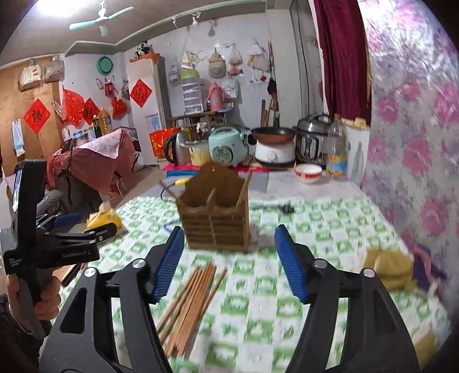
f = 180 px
1. Which side of the bowl seen at 306,172 do I nudge, right or left, so it ends up farther from the middle of the image?
A. right
B. left
B.
2. Swinging the camera right or left: which one points it more at the bowl seen at 306,172?
A. left
B. right
B.
